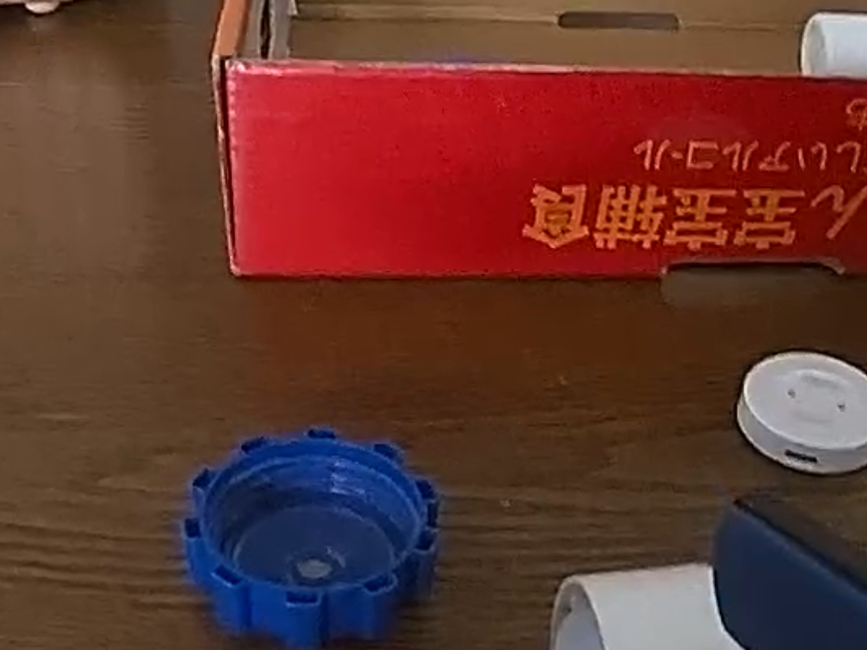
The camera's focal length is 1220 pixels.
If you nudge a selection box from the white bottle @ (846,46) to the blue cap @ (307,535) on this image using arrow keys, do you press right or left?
Left.

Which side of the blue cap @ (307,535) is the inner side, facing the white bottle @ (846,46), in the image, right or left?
Right.

